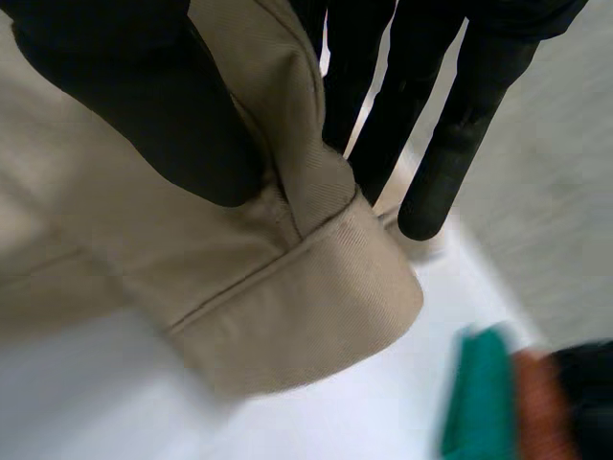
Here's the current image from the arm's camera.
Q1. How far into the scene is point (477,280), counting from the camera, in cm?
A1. 61.0 cm

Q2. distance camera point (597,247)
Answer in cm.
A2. 56.0 cm

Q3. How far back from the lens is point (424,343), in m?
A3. 0.378 m

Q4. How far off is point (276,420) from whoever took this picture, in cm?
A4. 22.2 cm

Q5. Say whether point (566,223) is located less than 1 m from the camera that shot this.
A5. yes

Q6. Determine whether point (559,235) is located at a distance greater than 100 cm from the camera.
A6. no

